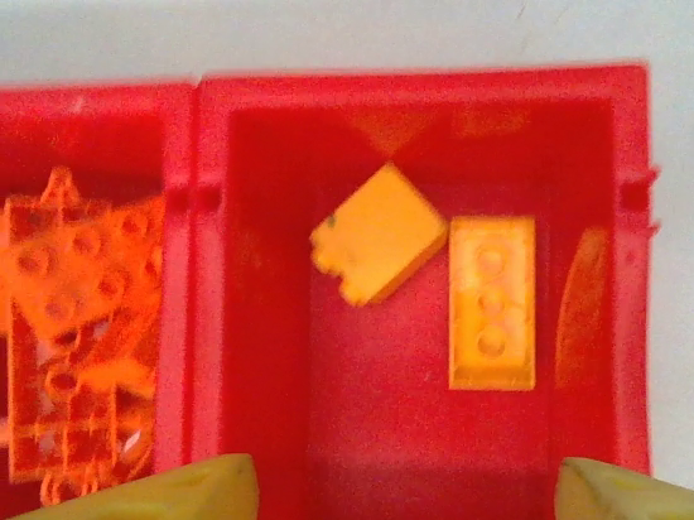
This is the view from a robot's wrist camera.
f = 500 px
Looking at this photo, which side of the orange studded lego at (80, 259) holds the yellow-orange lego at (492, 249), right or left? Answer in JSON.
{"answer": "right"}
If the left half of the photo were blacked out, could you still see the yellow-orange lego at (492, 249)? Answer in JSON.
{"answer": "yes"}
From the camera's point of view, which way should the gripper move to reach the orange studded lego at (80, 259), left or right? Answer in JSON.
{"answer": "left"}
